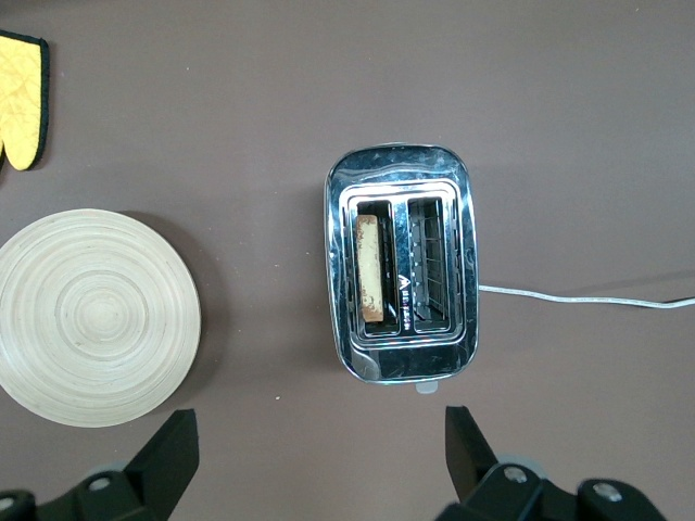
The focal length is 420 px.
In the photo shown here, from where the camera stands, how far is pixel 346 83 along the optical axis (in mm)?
592

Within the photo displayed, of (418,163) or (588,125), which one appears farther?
(588,125)

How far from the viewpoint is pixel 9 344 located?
58.3cm

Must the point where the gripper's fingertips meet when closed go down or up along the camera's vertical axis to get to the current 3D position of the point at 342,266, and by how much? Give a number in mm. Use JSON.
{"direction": "up", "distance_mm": 55}

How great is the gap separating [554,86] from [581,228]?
0.682 feet

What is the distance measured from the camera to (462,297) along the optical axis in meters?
0.434

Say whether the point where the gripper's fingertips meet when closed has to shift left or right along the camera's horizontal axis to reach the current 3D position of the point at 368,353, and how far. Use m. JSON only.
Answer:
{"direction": "right", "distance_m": 0.030}

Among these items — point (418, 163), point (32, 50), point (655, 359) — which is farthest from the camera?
point (655, 359)

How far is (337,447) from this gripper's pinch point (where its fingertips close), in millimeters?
504

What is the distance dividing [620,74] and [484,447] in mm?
674

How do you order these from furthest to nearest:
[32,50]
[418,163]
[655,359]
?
[655,359]
[32,50]
[418,163]

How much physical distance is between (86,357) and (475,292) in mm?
541

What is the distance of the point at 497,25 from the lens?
0.591 m

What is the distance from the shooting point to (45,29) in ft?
1.907

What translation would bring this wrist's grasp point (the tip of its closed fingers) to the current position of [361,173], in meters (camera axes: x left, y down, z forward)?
(-0.022, -0.149, 0.257)

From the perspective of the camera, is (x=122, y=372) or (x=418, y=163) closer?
(x=418, y=163)

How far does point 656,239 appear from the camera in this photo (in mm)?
608

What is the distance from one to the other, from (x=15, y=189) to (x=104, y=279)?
18.4 centimetres

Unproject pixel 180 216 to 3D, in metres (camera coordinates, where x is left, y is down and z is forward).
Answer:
(0.242, -0.065, 0.599)

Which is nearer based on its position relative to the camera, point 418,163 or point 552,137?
point 418,163

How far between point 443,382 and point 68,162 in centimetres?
62.6

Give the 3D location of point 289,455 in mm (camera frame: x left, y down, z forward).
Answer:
(90, 286, 619)

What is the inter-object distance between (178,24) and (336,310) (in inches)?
18.53

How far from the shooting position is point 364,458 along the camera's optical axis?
0.621m

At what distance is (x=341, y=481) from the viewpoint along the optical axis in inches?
24.48

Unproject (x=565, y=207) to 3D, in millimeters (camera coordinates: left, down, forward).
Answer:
(-311, -79, 605)

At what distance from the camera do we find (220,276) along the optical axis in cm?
60.4
